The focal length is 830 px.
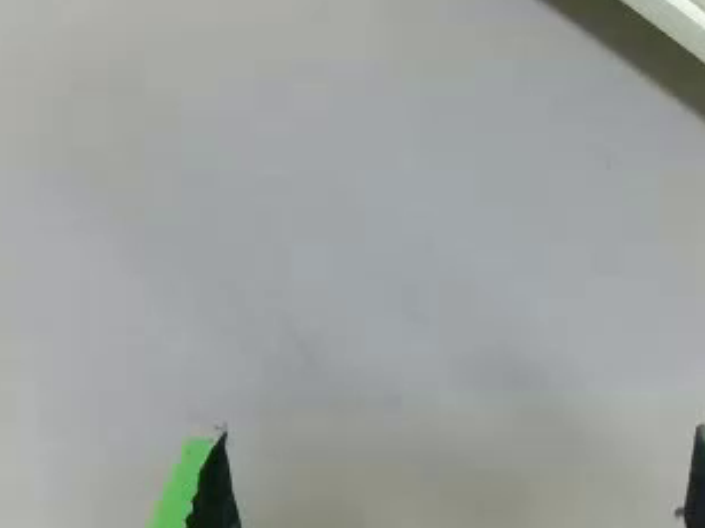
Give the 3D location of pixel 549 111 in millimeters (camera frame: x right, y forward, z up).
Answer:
(64, 262, 50)

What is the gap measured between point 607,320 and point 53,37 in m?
0.20

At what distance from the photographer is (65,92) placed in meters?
0.26

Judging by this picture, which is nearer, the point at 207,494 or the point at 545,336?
the point at 207,494

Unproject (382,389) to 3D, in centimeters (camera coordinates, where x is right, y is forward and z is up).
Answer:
(0.9, 25.1, -3.8)

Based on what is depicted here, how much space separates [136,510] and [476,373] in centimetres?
11.4

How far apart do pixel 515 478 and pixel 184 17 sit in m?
0.18

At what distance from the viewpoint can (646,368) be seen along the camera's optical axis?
0.25 m

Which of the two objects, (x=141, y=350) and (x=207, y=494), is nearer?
(x=207, y=494)

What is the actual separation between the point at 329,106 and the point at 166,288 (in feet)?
0.25

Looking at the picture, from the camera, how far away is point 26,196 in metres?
0.26

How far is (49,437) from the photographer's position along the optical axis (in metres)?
0.25

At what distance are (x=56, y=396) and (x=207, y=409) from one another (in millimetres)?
49

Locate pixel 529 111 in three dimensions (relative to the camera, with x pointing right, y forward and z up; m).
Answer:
(0.057, 0.262, 0.049)

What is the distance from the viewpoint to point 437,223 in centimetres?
25.7

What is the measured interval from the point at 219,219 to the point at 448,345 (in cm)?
8.1

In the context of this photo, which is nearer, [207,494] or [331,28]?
[207,494]

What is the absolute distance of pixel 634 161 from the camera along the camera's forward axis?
0.855 ft

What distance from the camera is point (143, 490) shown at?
0.809 feet

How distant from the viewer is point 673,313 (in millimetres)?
256

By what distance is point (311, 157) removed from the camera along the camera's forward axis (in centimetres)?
25.8
